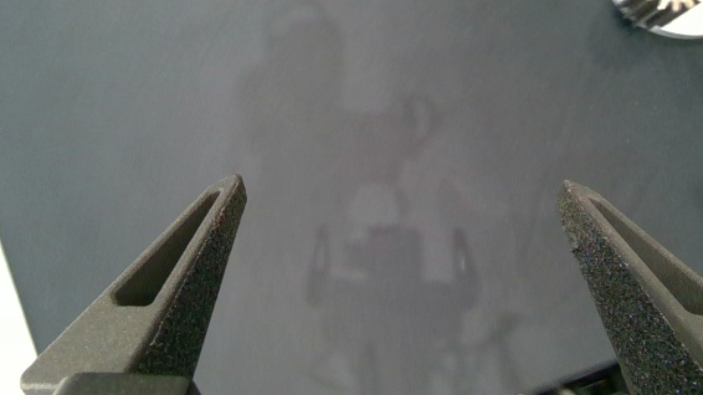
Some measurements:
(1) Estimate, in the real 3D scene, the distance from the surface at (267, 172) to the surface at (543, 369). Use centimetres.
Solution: 27.2 centimetres
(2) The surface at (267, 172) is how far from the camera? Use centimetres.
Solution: 33.2 centimetres
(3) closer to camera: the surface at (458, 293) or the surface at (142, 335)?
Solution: the surface at (142, 335)
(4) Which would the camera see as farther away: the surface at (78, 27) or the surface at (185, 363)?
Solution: the surface at (78, 27)
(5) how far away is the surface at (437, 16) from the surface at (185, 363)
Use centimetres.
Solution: 32.2 centimetres
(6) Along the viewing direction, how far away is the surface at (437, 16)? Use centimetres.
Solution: 32.8 centimetres
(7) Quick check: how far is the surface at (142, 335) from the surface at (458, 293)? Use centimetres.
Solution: 28.1 centimetres
